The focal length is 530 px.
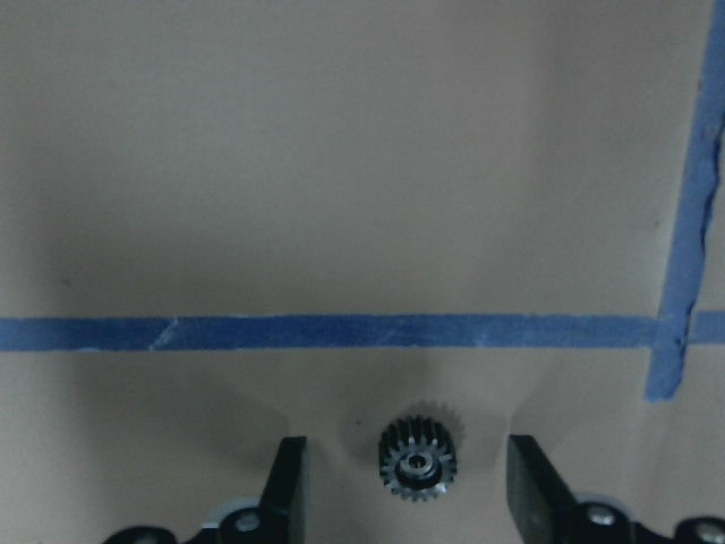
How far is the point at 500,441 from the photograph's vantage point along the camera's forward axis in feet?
0.509

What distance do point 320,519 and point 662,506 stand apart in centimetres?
10.6

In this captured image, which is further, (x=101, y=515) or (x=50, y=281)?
(x=101, y=515)

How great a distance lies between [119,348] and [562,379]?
0.409ft

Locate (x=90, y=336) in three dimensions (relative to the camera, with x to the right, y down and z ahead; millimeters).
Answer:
(-76, 17, 145)

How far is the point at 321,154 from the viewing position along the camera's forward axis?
130mm

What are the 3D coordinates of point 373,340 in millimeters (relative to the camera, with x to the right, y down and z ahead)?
(2, 18, 145)

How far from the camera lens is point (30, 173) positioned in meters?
0.132

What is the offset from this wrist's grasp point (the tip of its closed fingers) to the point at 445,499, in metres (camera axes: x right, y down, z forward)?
(0.012, 0.012, 0.001)

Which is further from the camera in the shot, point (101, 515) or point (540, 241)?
point (101, 515)

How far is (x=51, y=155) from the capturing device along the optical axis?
0.131 metres

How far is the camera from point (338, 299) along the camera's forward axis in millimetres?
142

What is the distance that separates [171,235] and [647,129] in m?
0.122

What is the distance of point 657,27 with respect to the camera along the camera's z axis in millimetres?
121

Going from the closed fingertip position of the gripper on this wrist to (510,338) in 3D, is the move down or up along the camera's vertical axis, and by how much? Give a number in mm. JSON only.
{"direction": "up", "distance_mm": 40}

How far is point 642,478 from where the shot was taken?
0.159m

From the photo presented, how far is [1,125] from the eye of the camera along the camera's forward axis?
0.128m

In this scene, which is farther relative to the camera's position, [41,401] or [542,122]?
[41,401]

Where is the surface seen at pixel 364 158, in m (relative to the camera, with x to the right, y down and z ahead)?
(0.000, -0.029, 0.130)

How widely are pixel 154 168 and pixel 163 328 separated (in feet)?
0.142

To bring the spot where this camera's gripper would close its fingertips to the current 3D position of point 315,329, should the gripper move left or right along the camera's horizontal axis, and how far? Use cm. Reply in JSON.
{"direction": "left", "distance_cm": 2.6}

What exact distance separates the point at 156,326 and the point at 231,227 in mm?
36

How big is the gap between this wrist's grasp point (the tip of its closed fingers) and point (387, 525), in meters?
0.022

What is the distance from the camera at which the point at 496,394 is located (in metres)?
0.150

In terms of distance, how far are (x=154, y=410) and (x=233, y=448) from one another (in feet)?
0.083
